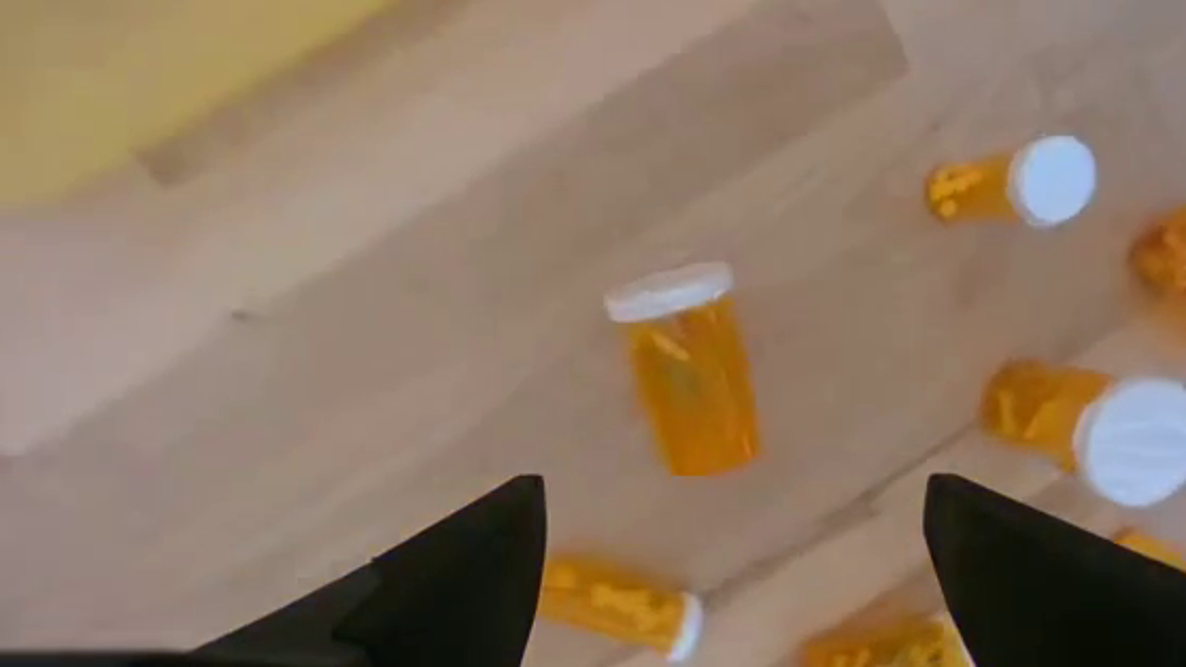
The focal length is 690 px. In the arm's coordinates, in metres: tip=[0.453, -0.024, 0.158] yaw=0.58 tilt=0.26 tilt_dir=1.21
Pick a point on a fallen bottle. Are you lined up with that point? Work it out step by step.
Fallen bottle: pixel (687, 374)
Going straight down, the gripper lands at: (618, 357)
Offset right in the image ≈ 0.020 m
Offset up in the image ≈ -0.001 m
Image right, in the arm's axes = (cos(yaw), sin(yaw)) = (cos(0.58), sin(0.58)) = (0.836, 0.548)
Image up, in the arm's axes = (-sin(yaw), cos(yaw)) = (-0.548, 0.836)
Move = offset right × image right + offset up × image up = 0.020 × (0.836, 0.548) + (-0.001) × (-0.548, 0.836) = (0.017, 0.010) m
New position = tip + move = (0.453, -0.024) + (0.017, 0.010) = (0.470, -0.014) m
Distance to move = √(0.017² + 0.010²) = 0.01972 m
Lined up (within 0.02 m)? 0.01972 < 0.02, so yes
